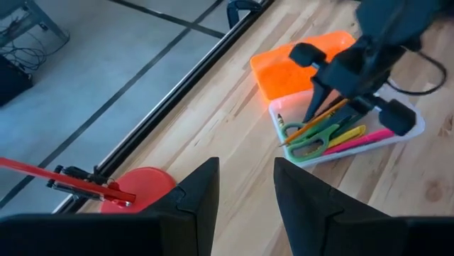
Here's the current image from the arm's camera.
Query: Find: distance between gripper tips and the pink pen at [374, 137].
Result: Roughly 0.350m.
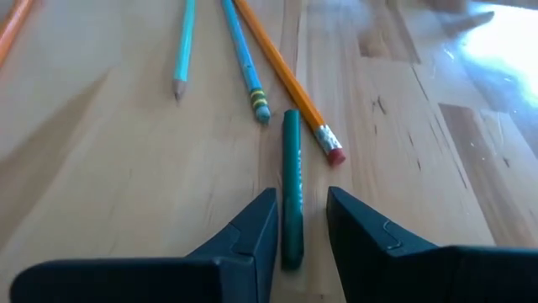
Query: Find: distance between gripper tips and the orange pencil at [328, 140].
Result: Roughly 0.026m.
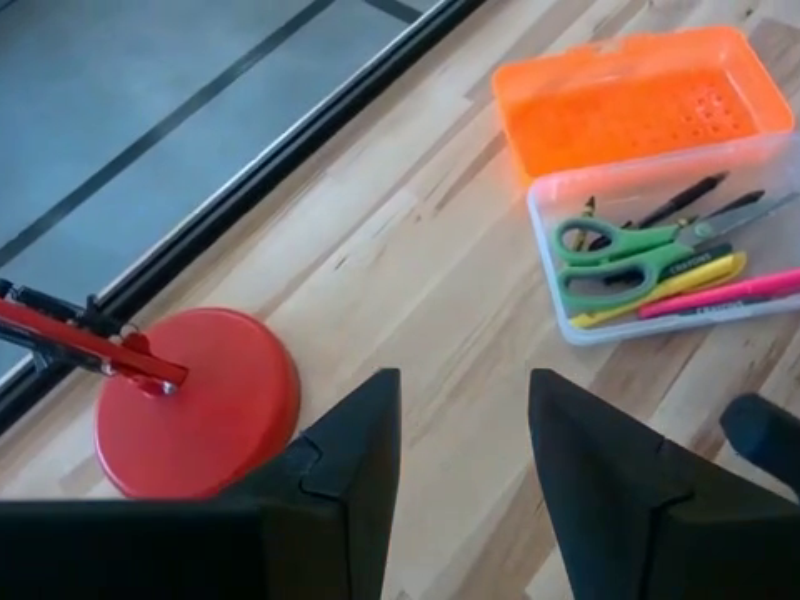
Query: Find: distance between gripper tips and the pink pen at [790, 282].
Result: Roughly 0.362m.
